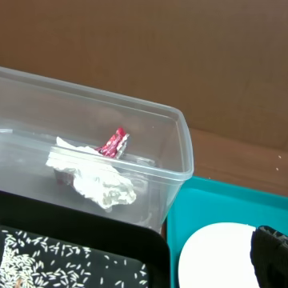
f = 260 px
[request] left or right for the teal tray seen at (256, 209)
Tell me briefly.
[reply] right
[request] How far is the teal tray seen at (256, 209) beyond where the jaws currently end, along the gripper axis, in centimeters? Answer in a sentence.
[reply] That'd be 24.5 cm.
